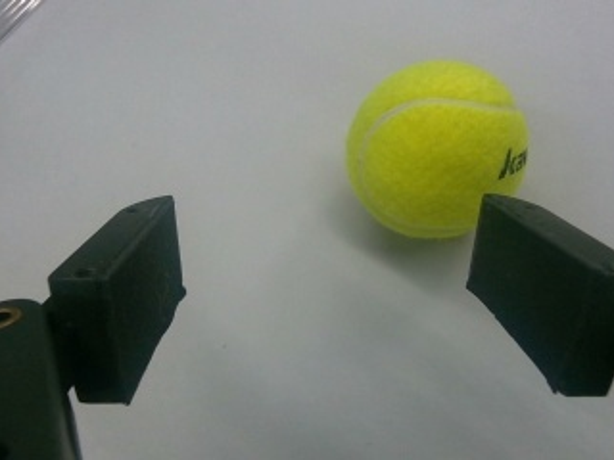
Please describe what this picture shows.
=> The picture shows a bright yellow tennis ball on a pale surface, with two dark gripper fingers spread apart in the foreground.
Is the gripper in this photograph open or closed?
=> The gripper is open.
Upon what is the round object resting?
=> The round object is resting on a pale, flat surface.
what is distance of the spot at (334,133) to the camera
Report lengths in cm. No need to be exact. Leave out the unit.
=> 22
Is the spot at (54,161) at a shallower depth than the ball at (438,146)?
=> no
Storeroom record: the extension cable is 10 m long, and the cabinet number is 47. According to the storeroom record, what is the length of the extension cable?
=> 10 m
